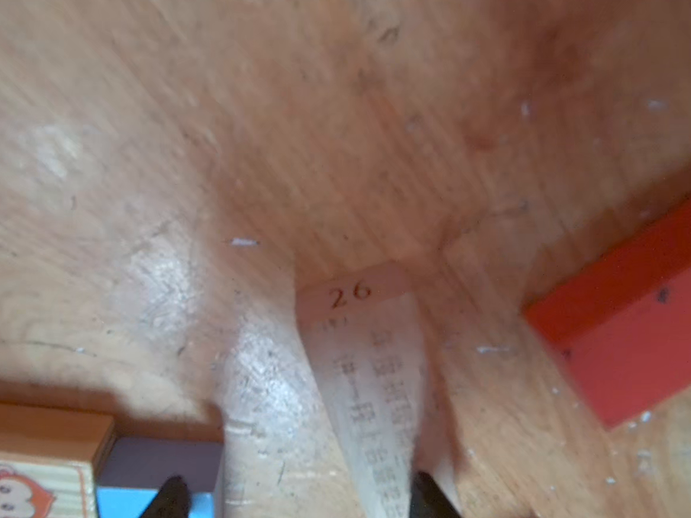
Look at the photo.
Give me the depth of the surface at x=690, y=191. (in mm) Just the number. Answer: 96
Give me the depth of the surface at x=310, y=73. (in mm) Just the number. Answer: 75
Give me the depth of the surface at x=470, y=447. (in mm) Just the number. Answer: 117
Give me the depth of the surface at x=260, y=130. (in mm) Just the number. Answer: 77
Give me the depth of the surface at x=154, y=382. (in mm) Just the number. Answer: 96
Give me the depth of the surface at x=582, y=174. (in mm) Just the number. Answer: 91
